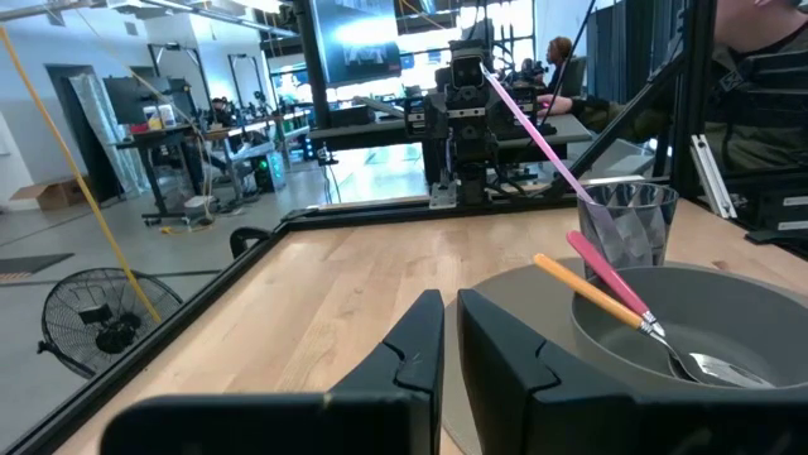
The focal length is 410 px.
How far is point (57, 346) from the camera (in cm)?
164.0
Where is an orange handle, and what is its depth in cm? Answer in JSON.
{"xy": [564, 276], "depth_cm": 34.5}
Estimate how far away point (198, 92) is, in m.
4.788
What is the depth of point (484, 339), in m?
0.079
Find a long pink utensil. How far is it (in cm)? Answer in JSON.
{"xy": [585, 248], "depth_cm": 37.3}
